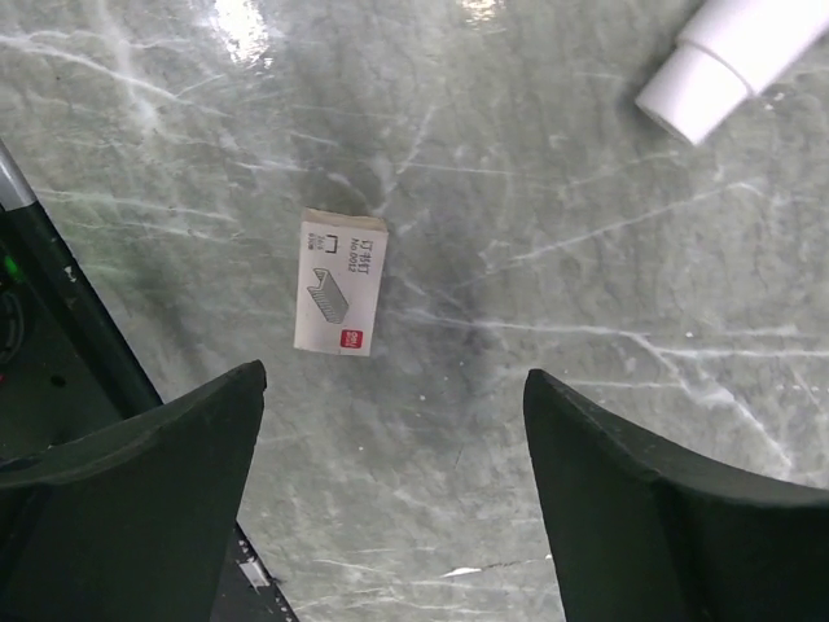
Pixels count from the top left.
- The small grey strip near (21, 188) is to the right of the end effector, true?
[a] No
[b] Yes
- [a]
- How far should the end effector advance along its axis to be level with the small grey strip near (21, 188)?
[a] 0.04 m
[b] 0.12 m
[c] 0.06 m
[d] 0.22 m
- [c]
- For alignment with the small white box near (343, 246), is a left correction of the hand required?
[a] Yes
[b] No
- [a]
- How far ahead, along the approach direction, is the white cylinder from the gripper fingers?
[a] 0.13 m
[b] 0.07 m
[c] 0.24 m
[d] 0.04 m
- [b]
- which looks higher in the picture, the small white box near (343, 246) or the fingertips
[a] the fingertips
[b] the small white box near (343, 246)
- [b]
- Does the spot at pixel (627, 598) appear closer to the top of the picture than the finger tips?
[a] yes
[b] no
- [b]
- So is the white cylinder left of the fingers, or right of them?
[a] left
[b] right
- [b]
